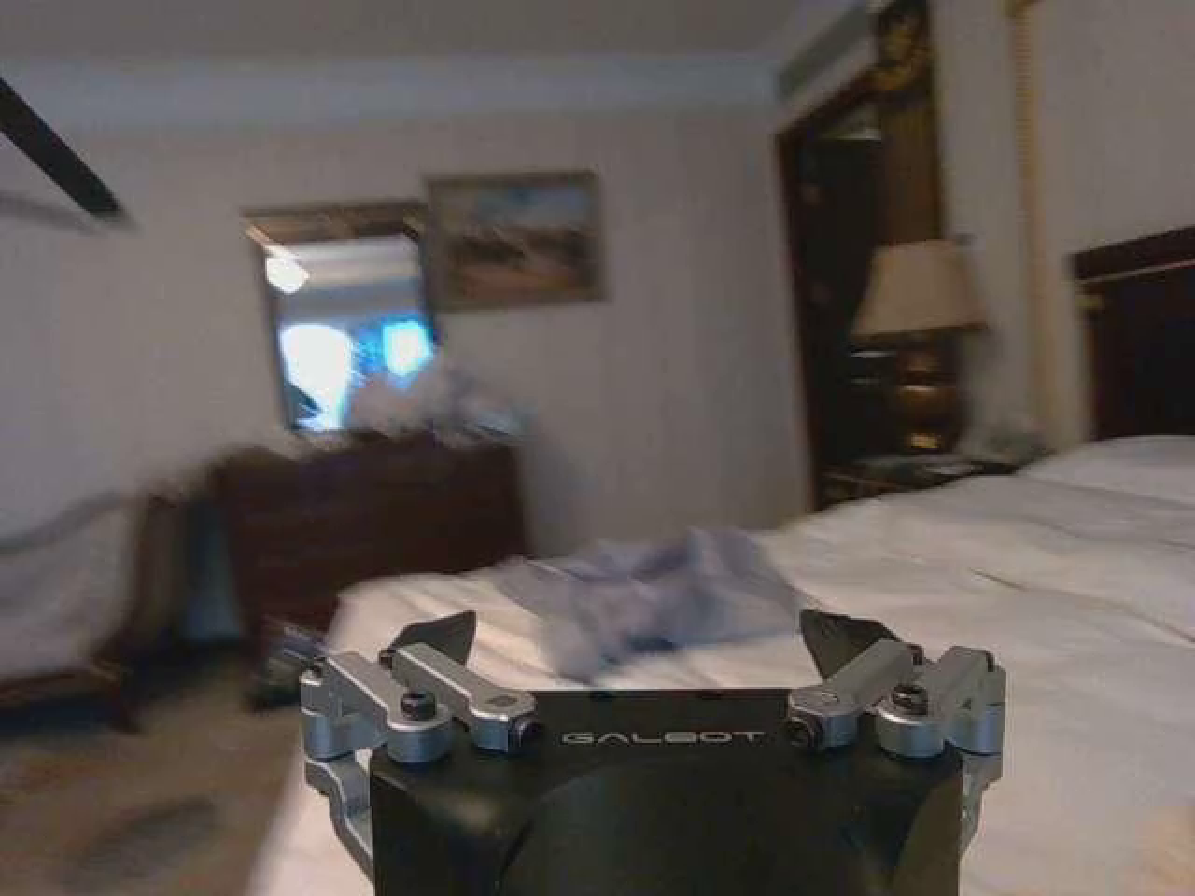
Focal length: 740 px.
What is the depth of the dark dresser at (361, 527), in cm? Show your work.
Physical size ≈ 114.0 cm
Opposite edges: (230, 557), (520, 491)
Apparent size = √((520 − 230)² + (557 − 491)²) = 297 px
Distance = focal length × physical size ÷ apparent size = 740 × 114.0 ÷ 297 = 284.0 cm
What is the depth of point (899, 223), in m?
2.89
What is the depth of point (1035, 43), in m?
2.21
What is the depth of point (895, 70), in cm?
276.5
